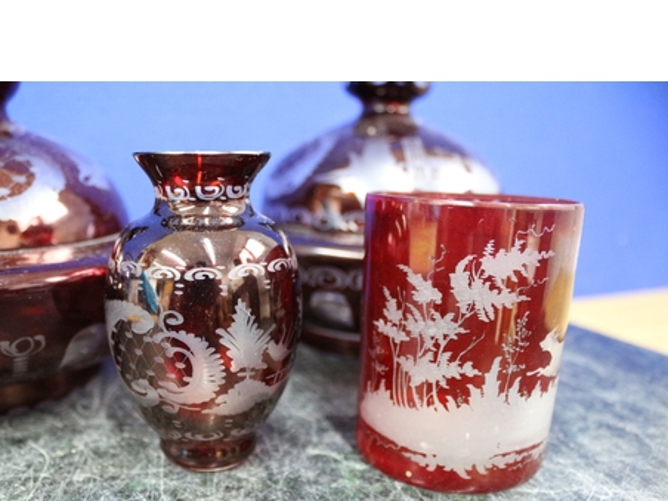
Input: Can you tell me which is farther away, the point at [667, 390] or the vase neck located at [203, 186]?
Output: The point at [667, 390], it's more distant.
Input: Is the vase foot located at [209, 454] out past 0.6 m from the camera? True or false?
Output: False.
